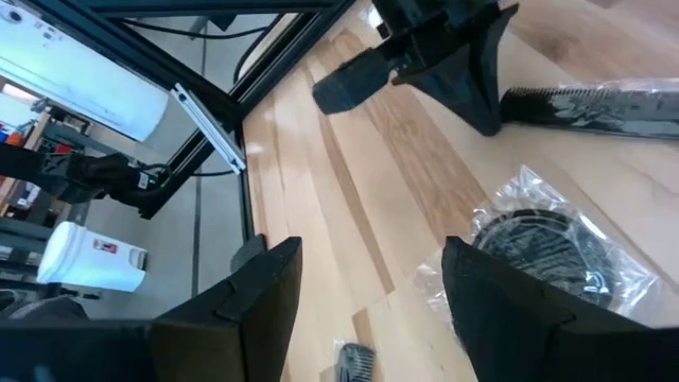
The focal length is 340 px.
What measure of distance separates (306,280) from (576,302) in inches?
10.47

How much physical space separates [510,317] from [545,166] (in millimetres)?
178

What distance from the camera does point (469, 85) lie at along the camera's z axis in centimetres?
22.3

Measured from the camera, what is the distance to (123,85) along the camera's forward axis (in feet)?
11.676

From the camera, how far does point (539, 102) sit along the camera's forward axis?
0.232 metres

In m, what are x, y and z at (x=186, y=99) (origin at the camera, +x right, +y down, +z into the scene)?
(-0.217, -0.131, 0.485)

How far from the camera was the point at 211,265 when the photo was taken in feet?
6.600

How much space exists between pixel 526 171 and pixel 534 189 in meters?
0.015

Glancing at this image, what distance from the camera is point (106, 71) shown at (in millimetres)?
3438

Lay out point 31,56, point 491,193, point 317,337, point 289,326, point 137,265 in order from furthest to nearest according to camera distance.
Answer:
point 31,56
point 137,265
point 317,337
point 491,193
point 289,326

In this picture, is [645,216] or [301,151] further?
[301,151]

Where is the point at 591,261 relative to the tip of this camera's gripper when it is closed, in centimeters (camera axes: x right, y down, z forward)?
(11.9, 1.7, 6.7)

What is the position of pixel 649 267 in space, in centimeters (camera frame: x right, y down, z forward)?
(14.9, 3.6, 16.4)

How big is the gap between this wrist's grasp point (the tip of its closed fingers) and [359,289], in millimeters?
171

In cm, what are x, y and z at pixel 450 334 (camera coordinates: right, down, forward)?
(6.9, 8.8, 21.1)

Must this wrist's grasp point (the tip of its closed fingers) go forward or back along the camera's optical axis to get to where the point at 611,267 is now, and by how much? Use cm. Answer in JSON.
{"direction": "forward", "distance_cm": 6.3}

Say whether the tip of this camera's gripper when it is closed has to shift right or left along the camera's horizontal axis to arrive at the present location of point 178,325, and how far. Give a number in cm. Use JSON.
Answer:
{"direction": "left", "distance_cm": 3.0}

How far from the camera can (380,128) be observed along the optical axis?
12.93 inches

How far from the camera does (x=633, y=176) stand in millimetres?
182

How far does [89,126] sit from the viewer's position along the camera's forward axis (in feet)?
13.593

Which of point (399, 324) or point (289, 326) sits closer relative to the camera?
point (289, 326)

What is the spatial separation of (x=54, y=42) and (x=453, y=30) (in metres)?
4.196

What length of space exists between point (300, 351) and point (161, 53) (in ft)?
1.352

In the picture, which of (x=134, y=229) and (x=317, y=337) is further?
(x=134, y=229)

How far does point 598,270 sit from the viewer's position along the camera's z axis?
173 millimetres

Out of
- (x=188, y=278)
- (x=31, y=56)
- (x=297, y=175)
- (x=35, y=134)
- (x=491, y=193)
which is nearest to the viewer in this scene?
(x=491, y=193)

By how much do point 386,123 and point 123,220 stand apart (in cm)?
381.1
